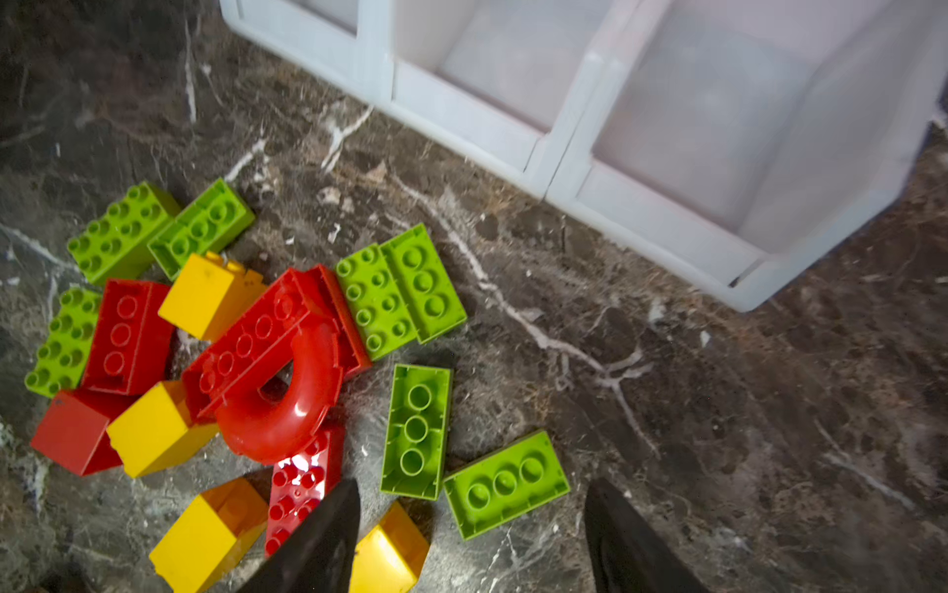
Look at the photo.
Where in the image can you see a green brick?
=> (512, 482)
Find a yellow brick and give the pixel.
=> (395, 555)
